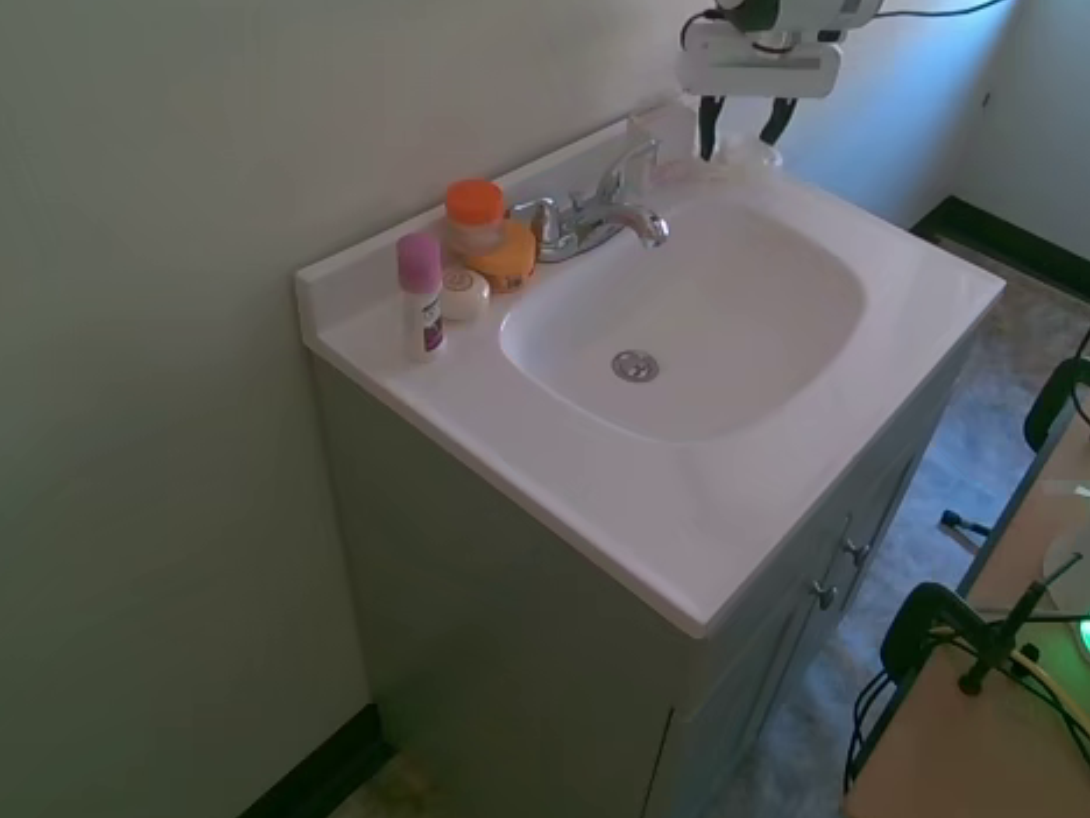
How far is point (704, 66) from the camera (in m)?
1.044
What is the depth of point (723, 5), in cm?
89.3
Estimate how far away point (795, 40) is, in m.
1.027
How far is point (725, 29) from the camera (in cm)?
103.3
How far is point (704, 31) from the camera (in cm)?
102.3
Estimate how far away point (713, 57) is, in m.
1.042
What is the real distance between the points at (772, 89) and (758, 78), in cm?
2.6
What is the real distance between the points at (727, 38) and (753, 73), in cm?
5.9
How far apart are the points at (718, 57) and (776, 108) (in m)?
0.116
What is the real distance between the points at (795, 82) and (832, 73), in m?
0.046
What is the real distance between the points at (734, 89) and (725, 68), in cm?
3.2
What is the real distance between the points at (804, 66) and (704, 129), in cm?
13.8
